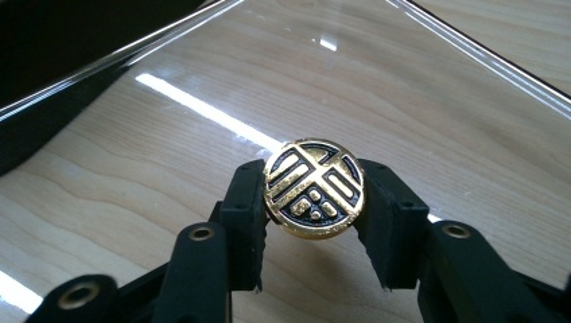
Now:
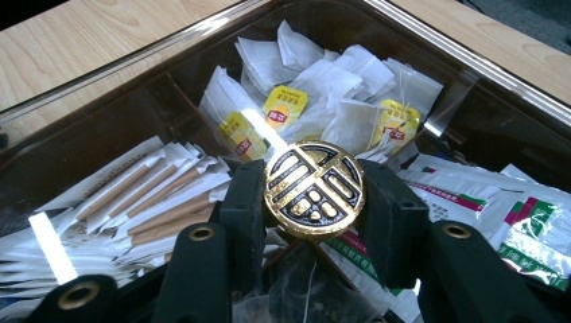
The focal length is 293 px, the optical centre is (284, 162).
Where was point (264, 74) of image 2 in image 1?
out of view
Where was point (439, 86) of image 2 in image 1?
out of view
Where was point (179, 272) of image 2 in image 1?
on the gripper
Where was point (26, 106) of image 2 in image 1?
out of view
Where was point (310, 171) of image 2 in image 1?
moved
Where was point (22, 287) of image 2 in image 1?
out of view
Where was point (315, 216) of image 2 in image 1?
moved
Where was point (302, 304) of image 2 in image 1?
moved
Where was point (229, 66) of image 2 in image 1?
out of view
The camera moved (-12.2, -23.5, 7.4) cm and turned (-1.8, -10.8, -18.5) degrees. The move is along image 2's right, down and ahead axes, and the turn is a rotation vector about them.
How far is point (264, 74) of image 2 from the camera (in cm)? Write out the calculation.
Match in image 1: out of view, so can't triangulate
Estimated depth ≈ 18.5 cm
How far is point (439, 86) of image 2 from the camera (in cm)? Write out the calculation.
Match in image 1: out of view, so can't triangulate
Estimated depth ≈ 17.3 cm
